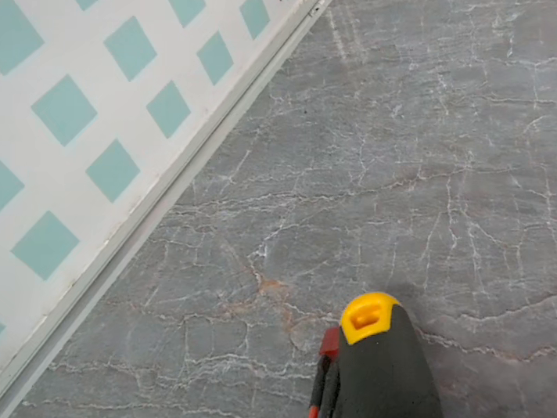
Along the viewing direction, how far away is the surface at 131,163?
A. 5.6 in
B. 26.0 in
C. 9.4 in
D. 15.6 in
D
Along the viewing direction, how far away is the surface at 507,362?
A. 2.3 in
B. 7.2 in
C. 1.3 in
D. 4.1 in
B
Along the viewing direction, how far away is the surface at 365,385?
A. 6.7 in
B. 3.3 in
A
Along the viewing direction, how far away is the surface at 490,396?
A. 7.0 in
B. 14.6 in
A
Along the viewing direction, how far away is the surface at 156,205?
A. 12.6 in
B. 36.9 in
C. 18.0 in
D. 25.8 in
A
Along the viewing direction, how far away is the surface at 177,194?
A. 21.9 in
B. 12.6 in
B
